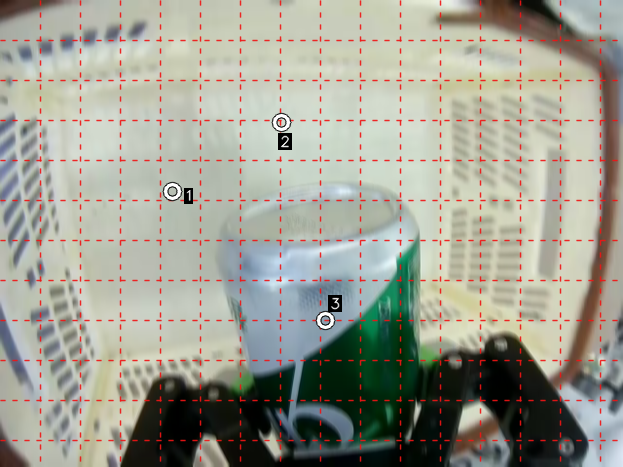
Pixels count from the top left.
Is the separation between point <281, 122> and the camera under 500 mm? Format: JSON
{"value": true}
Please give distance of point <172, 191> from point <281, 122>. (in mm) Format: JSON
{"value_mm": 111}
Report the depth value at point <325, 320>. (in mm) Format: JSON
{"value_mm": 86}
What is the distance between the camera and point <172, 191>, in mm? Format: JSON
{"value_mm": 279}
